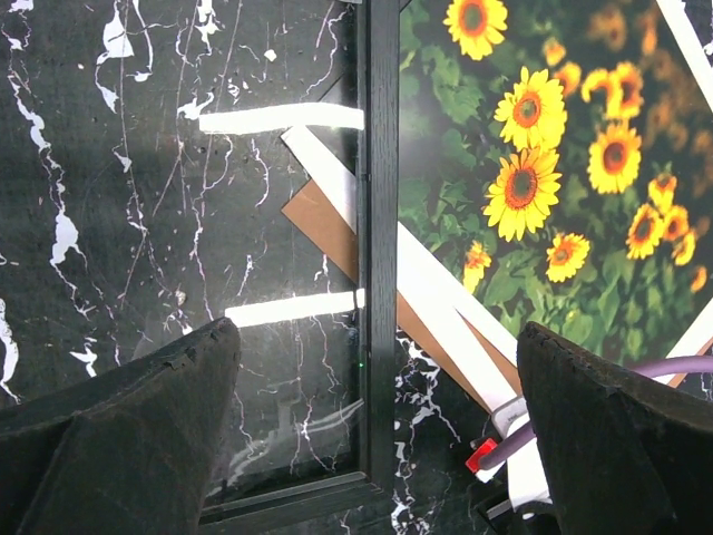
Pixel (67, 66) lies at roughly 25.7 centimeters from the camera.
Pixel (449, 512) lies at roughly 40.3 centimeters from the camera.
Measured in 3D, the distance from pixel (231, 352) to pixel (449, 512) is 33.8 centimeters.
Between pixel (472, 270) and pixel (22, 133), the one closer to the camera is pixel (22, 133).
The depth offset of pixel (110, 243) relative to pixel (231, 352) is 13.7 centimeters.
From the viewpoint of this photo, pixel (139, 29) is 26.3 centimeters away.
